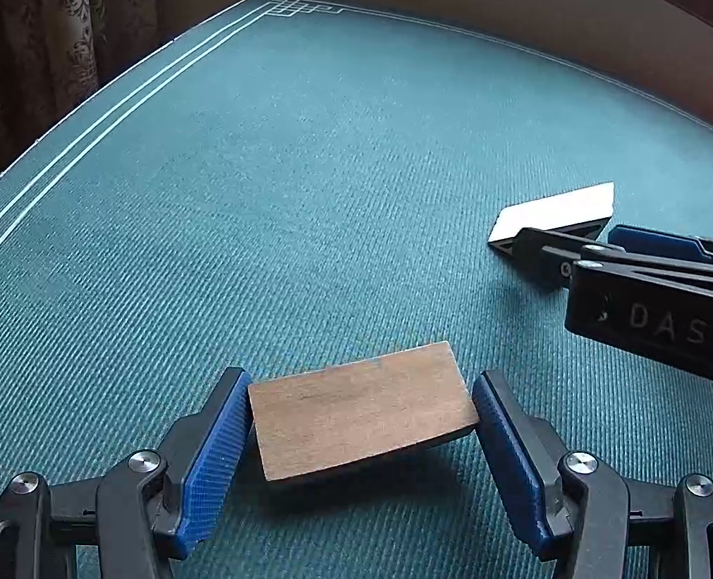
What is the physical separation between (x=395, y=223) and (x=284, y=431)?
0.369ft

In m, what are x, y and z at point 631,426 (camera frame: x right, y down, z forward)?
(0.105, 0.055, 0.137)

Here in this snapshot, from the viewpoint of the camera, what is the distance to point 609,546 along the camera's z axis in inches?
2.09

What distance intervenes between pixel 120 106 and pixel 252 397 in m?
0.23

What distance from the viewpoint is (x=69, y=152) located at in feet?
0.65

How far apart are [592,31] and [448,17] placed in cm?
18.5

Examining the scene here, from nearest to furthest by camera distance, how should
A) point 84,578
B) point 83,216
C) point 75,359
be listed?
1. point 84,578
2. point 75,359
3. point 83,216

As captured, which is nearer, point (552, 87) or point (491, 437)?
point (491, 437)

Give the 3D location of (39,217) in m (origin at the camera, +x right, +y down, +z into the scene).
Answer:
(-0.152, -0.031, 0.165)

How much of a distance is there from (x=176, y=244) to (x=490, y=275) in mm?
131

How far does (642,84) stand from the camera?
0.43m

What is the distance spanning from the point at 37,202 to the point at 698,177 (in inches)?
18.51

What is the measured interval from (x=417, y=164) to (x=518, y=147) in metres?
0.08

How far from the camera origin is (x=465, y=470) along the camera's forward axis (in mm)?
124

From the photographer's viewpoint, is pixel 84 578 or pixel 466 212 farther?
pixel 466 212

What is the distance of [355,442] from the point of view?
10.5 cm

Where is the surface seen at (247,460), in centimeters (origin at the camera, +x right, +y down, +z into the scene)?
(-3.2, 5.1, 11.8)

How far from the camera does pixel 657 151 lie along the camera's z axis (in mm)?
291

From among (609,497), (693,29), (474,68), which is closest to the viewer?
(609,497)

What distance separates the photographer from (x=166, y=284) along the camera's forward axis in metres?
0.15

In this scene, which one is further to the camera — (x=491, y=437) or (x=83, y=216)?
(x=83, y=216)

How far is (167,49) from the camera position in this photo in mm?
294

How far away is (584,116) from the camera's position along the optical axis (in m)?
0.30
